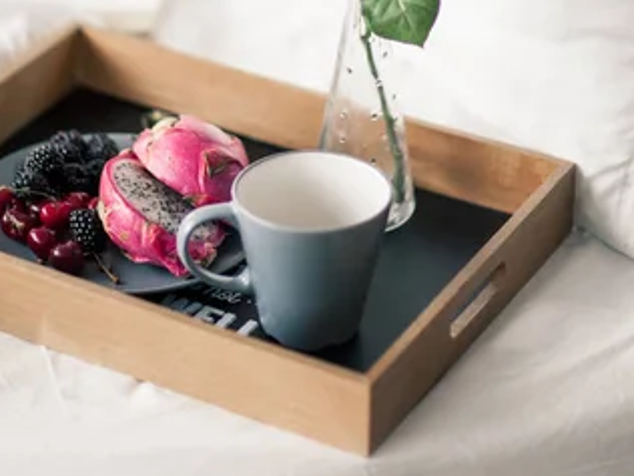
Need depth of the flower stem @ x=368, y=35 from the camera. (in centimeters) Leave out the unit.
155.2
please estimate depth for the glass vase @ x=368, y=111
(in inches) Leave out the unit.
63.0
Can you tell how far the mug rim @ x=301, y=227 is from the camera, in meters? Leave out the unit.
1.467
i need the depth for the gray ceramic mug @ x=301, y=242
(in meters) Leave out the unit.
1.419
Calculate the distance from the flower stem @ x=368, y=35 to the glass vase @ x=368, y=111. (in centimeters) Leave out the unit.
6.9
